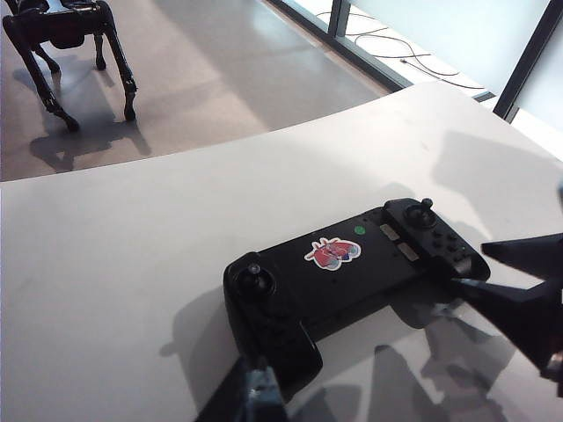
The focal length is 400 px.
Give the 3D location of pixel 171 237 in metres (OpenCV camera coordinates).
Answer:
(-0.113, 0.025, 0.386)

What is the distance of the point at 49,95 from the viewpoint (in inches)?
52.30

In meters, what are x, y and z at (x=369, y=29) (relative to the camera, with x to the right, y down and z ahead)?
(0.483, -1.092, 2.396)

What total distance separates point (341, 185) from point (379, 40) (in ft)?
7.296

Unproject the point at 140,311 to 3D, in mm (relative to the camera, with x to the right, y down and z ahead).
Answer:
(-122, 82, 329)

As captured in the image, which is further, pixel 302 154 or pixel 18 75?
pixel 18 75

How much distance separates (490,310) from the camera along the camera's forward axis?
11.14 inches

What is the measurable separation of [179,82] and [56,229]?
175.3 cm

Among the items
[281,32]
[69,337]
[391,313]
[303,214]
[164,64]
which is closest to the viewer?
[69,337]

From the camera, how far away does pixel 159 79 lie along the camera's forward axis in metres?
1.964

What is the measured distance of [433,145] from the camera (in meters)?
0.541

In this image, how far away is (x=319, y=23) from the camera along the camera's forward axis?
2.475 meters

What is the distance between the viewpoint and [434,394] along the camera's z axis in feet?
1.017

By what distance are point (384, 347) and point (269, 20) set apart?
2.657 meters

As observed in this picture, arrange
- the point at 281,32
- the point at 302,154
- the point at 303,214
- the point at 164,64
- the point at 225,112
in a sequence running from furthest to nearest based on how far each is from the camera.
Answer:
the point at 281,32 > the point at 164,64 > the point at 225,112 > the point at 302,154 > the point at 303,214

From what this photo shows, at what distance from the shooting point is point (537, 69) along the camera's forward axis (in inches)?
54.06

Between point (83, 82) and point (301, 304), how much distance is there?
1.972 m

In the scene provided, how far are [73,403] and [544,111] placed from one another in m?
1.595

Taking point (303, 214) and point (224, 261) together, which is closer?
point (224, 261)

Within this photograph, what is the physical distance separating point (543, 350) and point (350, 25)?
253.3 cm

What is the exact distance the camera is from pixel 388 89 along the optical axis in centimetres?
208.0

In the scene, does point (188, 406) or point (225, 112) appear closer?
point (188, 406)

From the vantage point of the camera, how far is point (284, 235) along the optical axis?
404mm
